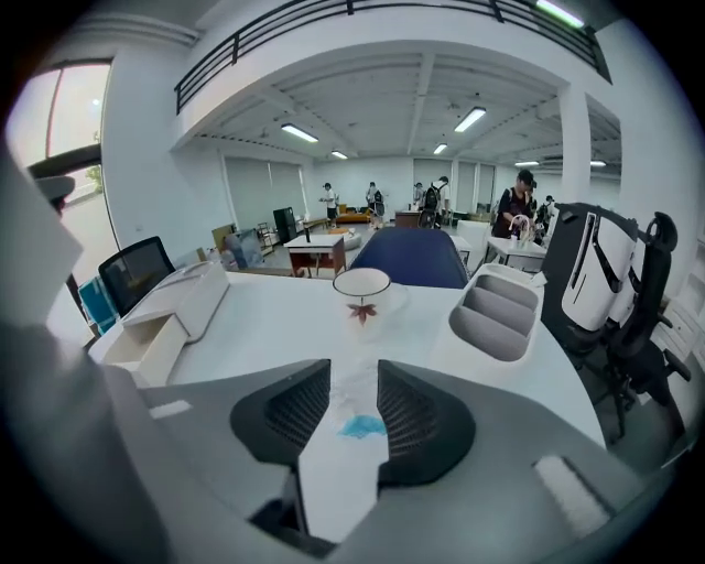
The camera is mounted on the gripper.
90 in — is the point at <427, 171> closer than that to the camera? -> No.
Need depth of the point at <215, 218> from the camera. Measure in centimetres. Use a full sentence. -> Relative to the camera, the point at <215, 218> sits at a depth of 259 cm.
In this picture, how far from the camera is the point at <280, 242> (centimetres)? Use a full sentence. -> The distance from the camera to the point at <280, 242> is 447 cm.
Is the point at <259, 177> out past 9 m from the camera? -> No.
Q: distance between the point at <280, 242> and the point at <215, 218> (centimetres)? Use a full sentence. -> Taking depth into account, the point at <280, 242> and the point at <215, 218> are 198 cm apart.
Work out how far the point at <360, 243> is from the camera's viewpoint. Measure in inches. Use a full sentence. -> The camera sees the point at <360, 243> at a depth of 156 in.
